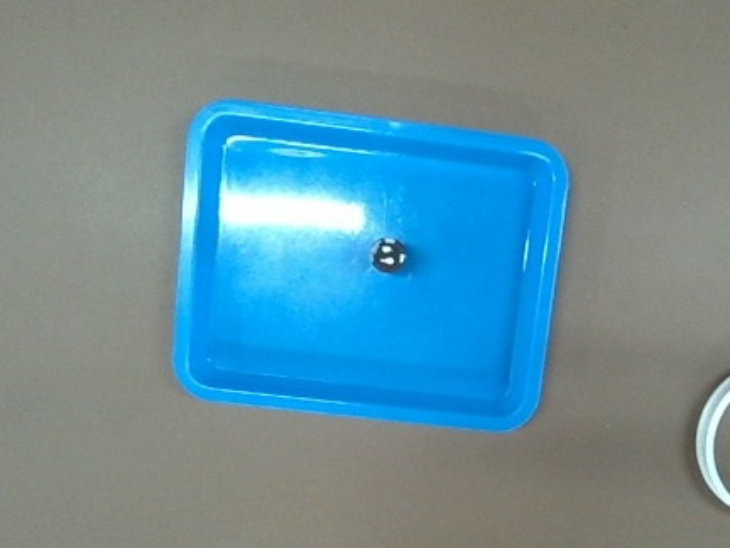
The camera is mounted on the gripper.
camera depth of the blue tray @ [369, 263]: 60.9 cm
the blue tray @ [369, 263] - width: 33.2 cm
